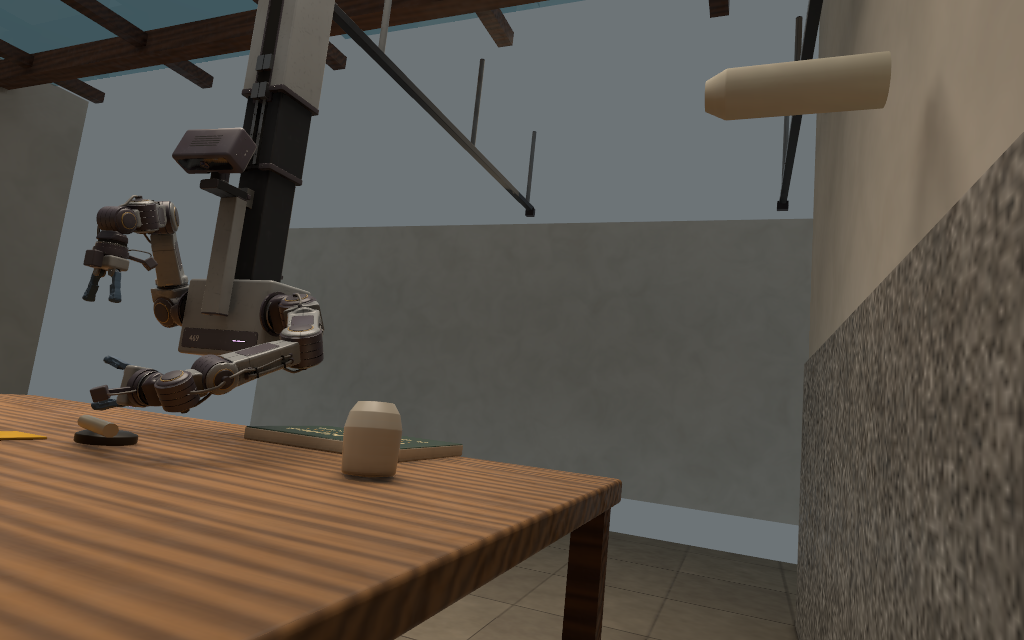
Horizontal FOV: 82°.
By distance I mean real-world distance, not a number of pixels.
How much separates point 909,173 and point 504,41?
3072mm

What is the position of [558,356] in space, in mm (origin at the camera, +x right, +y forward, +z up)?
(561, 7162, -440)

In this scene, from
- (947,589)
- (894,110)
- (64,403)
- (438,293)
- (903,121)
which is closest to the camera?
(947,589)

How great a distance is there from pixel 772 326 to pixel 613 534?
10.140ft

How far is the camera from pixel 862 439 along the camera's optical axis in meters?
1.44

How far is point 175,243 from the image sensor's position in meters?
1.64

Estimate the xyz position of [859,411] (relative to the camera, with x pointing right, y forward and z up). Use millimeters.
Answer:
(877, 1500, -231)

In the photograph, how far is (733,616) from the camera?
115.71 inches

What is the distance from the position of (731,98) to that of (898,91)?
1.528ft

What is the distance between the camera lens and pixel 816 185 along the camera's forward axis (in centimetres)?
307.0

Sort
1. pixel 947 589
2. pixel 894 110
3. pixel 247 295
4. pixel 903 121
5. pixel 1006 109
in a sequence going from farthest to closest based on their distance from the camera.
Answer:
pixel 247 295 > pixel 894 110 > pixel 903 121 > pixel 947 589 > pixel 1006 109

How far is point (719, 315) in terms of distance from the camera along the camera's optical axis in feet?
21.54

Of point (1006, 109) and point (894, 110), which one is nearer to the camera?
point (1006, 109)

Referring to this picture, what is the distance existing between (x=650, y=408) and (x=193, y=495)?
624.2 centimetres

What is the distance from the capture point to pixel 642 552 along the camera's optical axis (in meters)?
4.11

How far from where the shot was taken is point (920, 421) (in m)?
0.97

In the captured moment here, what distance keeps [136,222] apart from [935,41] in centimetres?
167.4

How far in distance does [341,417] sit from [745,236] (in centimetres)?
564.2

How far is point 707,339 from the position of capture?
21.557ft

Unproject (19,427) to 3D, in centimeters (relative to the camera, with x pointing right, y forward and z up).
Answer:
(-110.7, 133.5, -24.2)

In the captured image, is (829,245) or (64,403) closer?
(64,403)

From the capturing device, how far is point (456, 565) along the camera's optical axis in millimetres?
648

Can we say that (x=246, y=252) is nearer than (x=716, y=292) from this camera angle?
Yes
